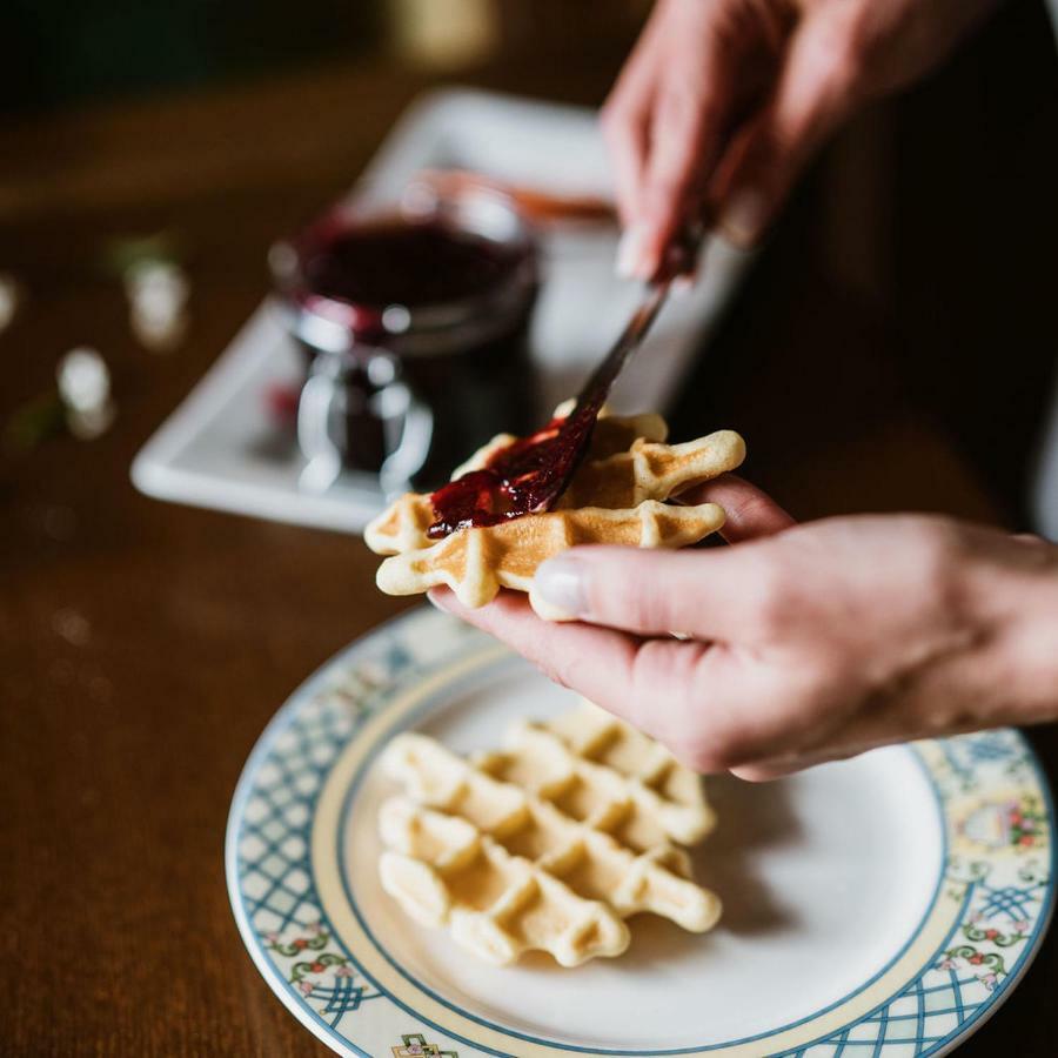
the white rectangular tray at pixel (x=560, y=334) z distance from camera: 76.2 cm
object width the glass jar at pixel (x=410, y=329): 8.8 cm
